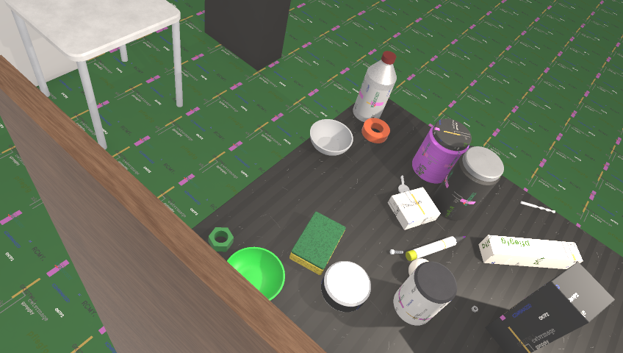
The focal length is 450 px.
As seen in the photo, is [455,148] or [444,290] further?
[455,148]

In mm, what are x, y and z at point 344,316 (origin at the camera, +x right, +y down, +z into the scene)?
(57, 244, 778)

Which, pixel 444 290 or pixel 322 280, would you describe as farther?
pixel 322 280

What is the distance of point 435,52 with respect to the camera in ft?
8.605

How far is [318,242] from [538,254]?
0.445 meters

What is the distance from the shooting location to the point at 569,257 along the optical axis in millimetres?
903

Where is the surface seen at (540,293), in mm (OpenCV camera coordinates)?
(351, 180, 686)

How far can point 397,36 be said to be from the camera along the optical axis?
104.33 inches

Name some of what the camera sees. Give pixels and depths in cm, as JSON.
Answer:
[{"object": "can", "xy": [345, 286], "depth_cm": 77.5}, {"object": "bowl", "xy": [330, 137], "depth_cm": 102.9}, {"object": "box", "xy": [550, 312], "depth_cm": 68.1}]

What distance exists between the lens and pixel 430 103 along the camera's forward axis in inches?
91.67

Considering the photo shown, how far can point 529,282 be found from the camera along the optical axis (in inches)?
35.26

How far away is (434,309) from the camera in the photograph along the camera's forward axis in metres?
0.732

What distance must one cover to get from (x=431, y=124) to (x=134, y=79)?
1424 millimetres

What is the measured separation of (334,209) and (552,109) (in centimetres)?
210.3

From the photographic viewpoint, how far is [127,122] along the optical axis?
1865 millimetres

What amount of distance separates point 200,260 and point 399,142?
0.842m

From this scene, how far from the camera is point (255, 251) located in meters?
0.798

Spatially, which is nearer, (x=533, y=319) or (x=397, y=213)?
(x=533, y=319)
